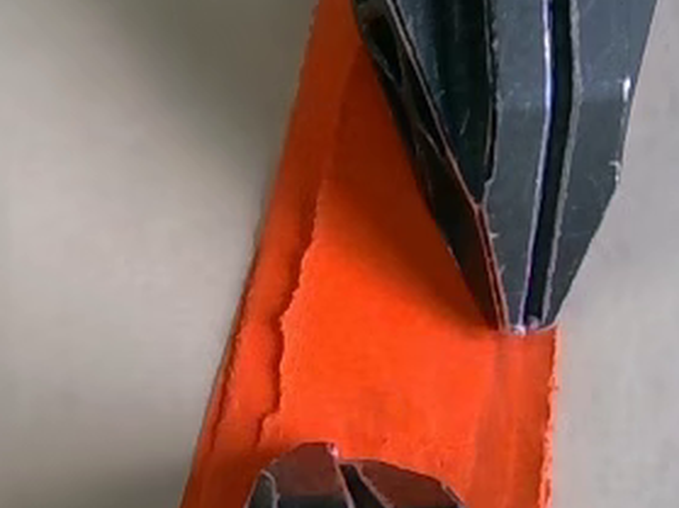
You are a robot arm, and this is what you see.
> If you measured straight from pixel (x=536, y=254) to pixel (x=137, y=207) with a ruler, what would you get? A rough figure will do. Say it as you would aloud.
Fifty-one millimetres.
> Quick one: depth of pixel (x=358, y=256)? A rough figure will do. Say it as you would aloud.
One hundred nineteen millimetres.
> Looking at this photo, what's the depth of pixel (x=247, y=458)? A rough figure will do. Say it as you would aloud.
One hundred ten millimetres.
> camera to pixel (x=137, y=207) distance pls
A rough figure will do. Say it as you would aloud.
One hundred twenty-four millimetres.
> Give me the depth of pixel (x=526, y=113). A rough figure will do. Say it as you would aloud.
One hundred six millimetres.
